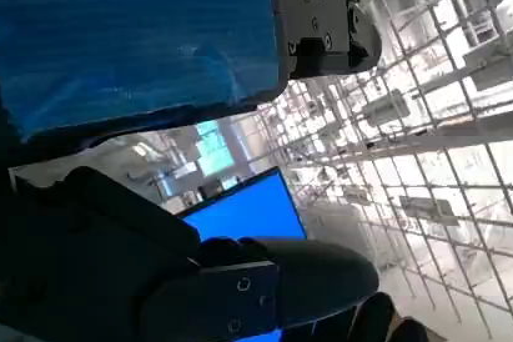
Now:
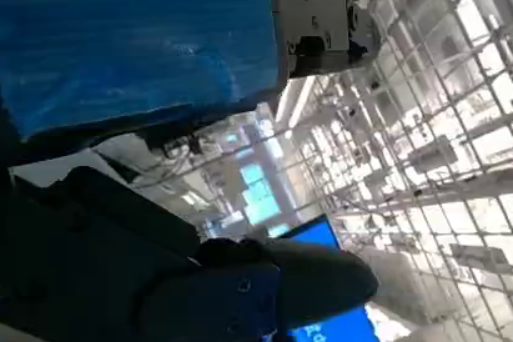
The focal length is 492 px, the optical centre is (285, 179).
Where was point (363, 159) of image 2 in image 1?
[317, 111]
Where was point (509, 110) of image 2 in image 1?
[461, 65]
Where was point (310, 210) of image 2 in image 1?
[263, 162]
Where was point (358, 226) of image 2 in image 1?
[312, 178]
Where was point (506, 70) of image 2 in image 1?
[460, 25]
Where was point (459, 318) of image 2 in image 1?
[406, 267]
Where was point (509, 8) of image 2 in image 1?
out of view
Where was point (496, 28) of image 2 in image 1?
out of view
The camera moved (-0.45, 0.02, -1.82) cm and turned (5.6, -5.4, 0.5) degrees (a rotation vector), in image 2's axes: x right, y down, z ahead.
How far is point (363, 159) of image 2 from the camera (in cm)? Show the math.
In image 1: (317, 111)
Lens distortion: small
With the camera's turn undone = (317, 111) rotated by (-5.6, 5.4, -0.5) degrees = (363, 159)
Parallax in x = 363 - 363 = 0 px, too small to triangulate
Depth ≈ 628.5 cm
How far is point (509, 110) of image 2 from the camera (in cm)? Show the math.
In image 1: (461, 65)
Lens distortion: small
With the camera's turn undone = (461, 65) rotated by (-5.6, 5.4, -0.5) degrees = (511, 110)
Parallax in x = 511 - 509 = 2 px, too small to triangulate
Depth ≈ 371.5 cm
